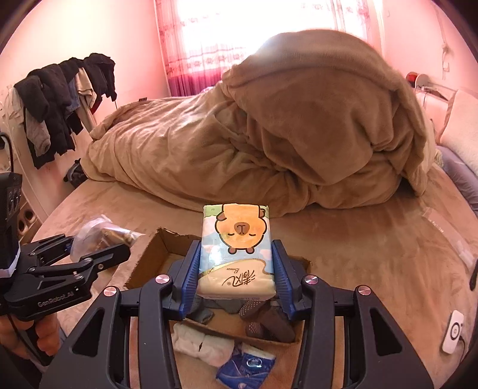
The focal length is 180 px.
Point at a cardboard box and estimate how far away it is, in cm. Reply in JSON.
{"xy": [166, 247], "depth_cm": 32.1}
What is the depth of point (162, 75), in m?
2.320
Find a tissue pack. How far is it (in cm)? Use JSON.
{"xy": [236, 268], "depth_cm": 10.0}
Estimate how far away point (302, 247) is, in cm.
32.6
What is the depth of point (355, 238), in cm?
32.1
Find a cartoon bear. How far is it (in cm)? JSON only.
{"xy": [241, 226], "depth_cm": 11.8}
